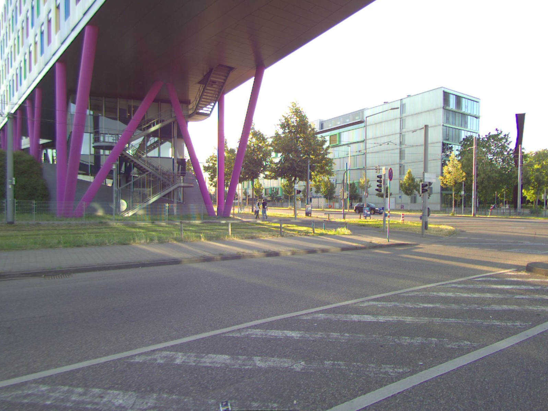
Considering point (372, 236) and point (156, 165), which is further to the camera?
point (156, 165)

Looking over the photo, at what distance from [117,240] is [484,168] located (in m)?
66.2

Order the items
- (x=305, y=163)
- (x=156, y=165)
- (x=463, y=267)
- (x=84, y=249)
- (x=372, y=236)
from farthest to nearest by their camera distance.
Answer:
1. (x=305, y=163)
2. (x=156, y=165)
3. (x=372, y=236)
4. (x=84, y=249)
5. (x=463, y=267)

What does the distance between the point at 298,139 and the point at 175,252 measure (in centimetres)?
3259

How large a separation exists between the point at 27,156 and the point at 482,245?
37.8m

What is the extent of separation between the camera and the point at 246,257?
976 cm

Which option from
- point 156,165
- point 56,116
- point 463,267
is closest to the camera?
point 463,267

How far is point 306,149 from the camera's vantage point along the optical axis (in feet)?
135

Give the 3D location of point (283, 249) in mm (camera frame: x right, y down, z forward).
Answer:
(300, 1433, 11375)

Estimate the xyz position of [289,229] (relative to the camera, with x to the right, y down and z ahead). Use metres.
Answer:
(0.82, 1.28, 18.59)

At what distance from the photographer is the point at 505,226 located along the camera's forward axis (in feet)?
70.4

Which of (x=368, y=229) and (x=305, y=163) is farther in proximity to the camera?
(x=305, y=163)

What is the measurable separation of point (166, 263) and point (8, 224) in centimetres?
1533

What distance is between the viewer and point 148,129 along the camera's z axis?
3167 centimetres

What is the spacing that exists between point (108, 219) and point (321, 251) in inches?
633

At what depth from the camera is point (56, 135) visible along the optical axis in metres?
25.9

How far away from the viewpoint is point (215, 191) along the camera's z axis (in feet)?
111

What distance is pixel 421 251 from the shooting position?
1173 cm

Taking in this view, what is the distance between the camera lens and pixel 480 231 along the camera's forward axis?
1961 cm

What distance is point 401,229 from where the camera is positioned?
67.9 ft

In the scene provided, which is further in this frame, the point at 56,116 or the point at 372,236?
the point at 56,116

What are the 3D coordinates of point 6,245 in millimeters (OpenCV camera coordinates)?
(-8006, 1149, 9806)

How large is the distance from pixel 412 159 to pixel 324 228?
69205 millimetres
